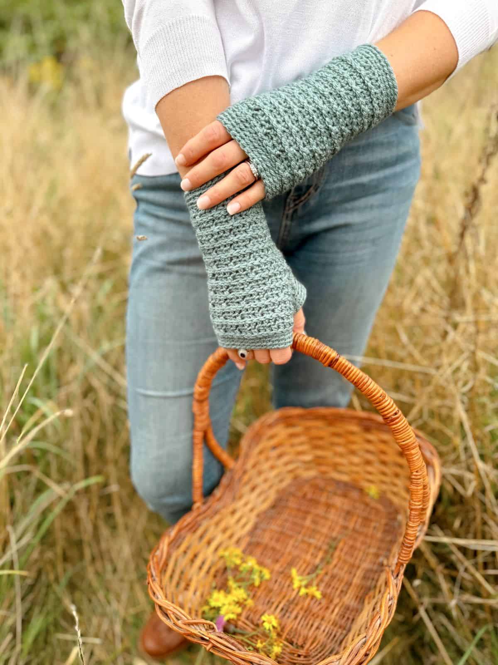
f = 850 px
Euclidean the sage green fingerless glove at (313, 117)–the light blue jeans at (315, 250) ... 21.9 centimetres.
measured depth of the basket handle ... 92.9 centimetres.
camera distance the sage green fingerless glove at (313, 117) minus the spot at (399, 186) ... -17.5 centimetres.
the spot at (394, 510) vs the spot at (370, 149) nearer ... The spot at (370, 149).
